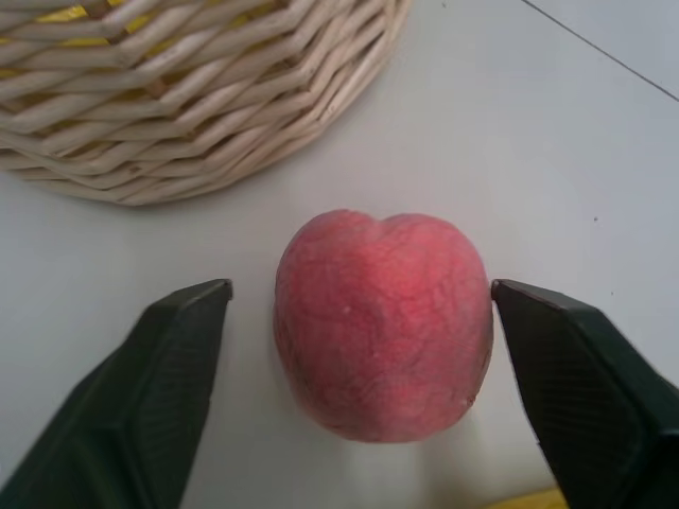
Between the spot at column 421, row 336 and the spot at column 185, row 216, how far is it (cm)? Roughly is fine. ~10 cm.
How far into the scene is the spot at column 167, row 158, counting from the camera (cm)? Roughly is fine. ~12 cm.
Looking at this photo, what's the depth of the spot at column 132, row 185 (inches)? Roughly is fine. ~5 in.
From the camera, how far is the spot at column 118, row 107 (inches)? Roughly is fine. ~4 in.
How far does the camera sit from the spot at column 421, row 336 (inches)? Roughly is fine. ~3 in.
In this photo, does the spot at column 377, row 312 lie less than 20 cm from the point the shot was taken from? Yes.
